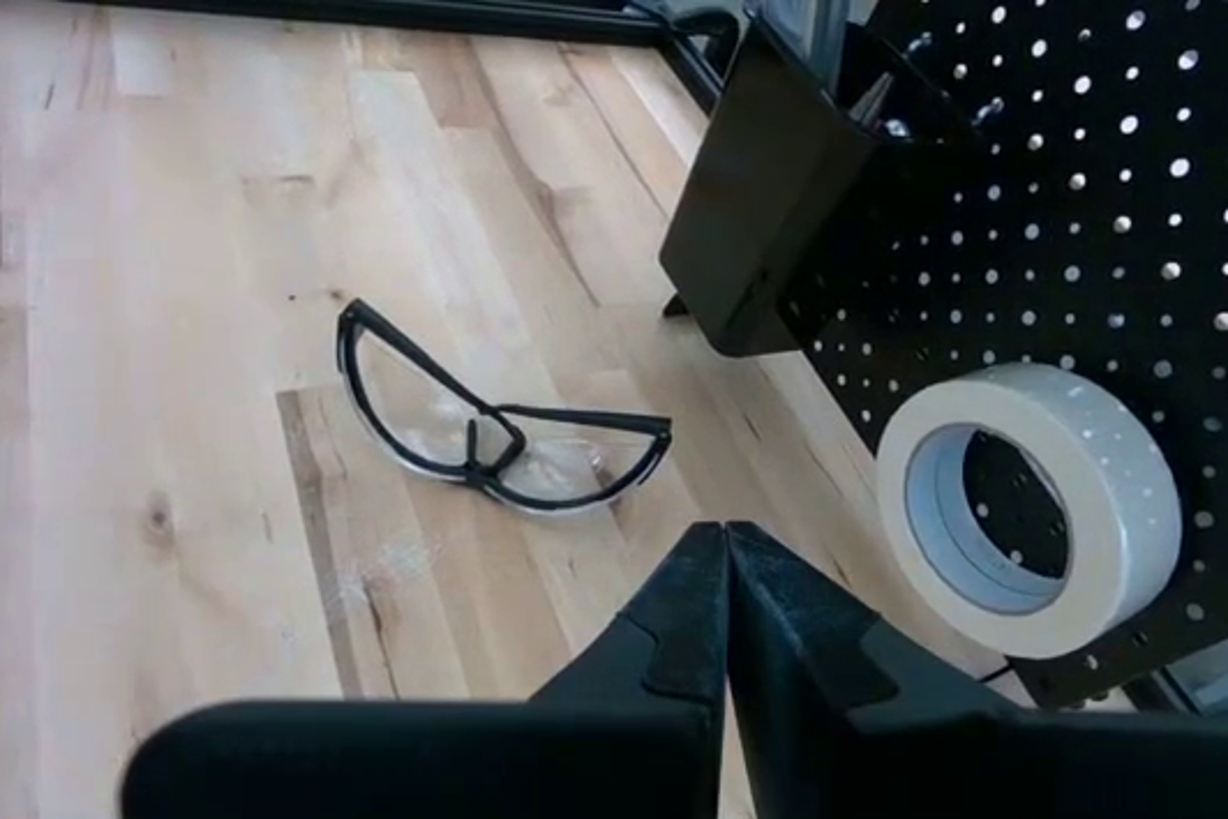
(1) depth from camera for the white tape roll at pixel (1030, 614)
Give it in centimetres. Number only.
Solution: 29.1
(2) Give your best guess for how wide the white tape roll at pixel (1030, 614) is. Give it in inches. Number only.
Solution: 4.4
